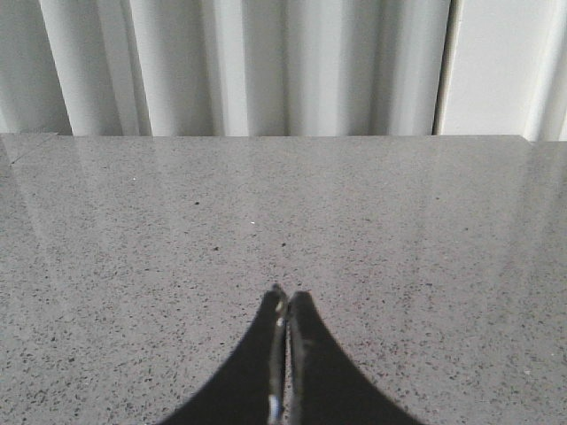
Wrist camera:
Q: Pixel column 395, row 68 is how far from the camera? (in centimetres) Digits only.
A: 59.8
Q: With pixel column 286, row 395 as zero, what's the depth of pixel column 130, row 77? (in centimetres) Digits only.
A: 54.2
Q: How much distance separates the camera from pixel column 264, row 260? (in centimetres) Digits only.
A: 36.4
